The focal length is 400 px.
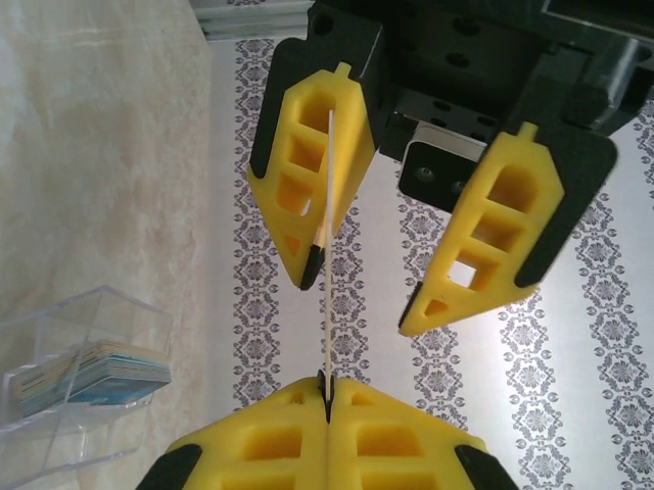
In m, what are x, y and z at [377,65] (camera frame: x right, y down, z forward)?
(0.014, -0.051, 0.111)

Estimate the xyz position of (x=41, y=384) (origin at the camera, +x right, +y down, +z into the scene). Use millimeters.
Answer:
(-164, 78, 228)

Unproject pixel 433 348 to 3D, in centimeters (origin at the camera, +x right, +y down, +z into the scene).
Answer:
(15.8, 14.7, 59.4)

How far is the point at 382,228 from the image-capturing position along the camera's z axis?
2.111ft

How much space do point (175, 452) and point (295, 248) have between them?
7.0cm

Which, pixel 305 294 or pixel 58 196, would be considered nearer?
pixel 58 196

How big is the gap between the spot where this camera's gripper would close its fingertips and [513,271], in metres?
0.056

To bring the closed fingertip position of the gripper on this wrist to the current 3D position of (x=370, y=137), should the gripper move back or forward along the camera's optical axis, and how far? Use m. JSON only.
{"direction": "forward", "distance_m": 0.044}

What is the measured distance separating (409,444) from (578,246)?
0.674 meters

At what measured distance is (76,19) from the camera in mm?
325

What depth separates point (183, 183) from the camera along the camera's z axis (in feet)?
1.757

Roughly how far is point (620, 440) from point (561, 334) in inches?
6.29

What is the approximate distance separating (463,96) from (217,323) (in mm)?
544

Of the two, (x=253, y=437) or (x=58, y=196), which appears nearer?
(x=253, y=437)

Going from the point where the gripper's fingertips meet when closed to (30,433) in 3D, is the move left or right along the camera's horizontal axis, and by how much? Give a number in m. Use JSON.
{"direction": "left", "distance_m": 0.188}

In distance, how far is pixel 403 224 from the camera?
0.644 m

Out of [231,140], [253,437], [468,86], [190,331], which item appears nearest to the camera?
[253,437]

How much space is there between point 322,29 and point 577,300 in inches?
25.35

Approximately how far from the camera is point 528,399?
0.574 metres

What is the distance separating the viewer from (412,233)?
64.0 cm

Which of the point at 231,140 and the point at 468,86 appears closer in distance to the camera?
the point at 468,86

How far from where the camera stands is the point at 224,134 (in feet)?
2.251

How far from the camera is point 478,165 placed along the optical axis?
0.103 m

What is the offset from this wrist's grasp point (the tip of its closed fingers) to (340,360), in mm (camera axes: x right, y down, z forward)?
(20, 131, 505)

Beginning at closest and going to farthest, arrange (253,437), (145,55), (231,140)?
(253,437) → (145,55) → (231,140)

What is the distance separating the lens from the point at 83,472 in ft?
0.986

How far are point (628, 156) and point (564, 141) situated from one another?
2.396 feet
